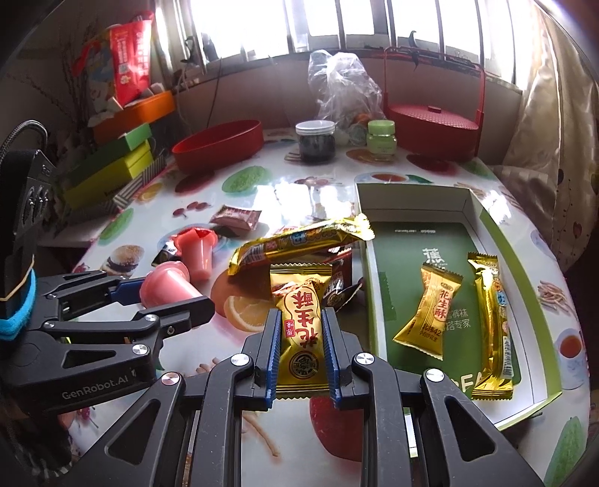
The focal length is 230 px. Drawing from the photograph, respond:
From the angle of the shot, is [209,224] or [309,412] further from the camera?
[209,224]

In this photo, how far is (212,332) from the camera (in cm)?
17.7

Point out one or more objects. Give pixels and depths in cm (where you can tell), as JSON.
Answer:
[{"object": "gold bar", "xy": [492, 330]}, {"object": "gold peanut candy packet", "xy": [301, 337], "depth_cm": 10.7}, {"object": "green-lined box", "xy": [412, 240], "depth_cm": 21.5}]

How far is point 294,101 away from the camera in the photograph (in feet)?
1.771

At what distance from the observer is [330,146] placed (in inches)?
14.71

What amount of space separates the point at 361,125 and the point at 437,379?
0.463 metres

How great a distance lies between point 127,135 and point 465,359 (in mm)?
651

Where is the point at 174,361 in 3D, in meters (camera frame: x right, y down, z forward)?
(-0.105, 0.090, 0.160)

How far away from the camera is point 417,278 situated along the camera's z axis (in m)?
0.184

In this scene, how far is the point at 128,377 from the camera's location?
0.065 metres

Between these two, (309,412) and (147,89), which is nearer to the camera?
(309,412)

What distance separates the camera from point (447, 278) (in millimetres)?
160

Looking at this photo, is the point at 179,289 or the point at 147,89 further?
the point at 147,89

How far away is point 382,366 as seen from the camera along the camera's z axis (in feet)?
0.241

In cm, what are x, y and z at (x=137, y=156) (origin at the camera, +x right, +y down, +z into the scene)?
(-40.6, -24.9, 43.6)

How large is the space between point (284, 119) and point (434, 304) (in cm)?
62.7

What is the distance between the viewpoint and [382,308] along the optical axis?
0.167 m

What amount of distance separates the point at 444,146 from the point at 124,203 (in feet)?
2.231
